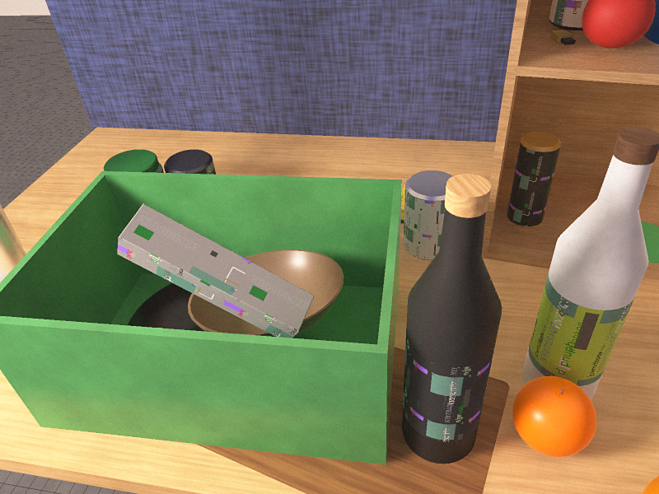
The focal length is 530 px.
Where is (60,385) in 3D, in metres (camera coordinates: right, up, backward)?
(-0.266, -0.137, -0.528)

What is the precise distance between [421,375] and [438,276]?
0.334 ft

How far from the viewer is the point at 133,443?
22.30 inches

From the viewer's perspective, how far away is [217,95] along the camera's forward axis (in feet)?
3.52

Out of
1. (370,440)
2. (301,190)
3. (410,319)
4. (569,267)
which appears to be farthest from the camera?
(301,190)

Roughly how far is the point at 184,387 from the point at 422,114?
717mm

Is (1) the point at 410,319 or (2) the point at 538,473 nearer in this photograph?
(1) the point at 410,319

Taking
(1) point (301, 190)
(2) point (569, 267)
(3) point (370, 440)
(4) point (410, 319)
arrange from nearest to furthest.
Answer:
1. (4) point (410, 319)
2. (2) point (569, 267)
3. (3) point (370, 440)
4. (1) point (301, 190)

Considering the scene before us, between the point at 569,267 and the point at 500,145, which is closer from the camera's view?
the point at 569,267

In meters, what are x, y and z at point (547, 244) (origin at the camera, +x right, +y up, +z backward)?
(0.312, 0.004, -0.763)

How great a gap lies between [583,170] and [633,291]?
47.5 cm

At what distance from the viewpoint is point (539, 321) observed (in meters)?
0.54

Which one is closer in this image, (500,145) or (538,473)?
(538,473)

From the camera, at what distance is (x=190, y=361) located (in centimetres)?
46.9

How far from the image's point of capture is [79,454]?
1.839 ft

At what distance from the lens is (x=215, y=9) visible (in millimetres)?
967

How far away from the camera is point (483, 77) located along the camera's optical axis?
0.95 metres

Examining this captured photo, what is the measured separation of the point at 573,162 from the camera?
2.892 ft

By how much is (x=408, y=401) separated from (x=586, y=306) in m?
0.18

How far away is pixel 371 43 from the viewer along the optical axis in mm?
951

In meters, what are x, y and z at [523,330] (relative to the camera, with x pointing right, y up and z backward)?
(0.238, -0.103, -0.655)

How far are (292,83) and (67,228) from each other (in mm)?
562

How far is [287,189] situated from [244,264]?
0.17 metres
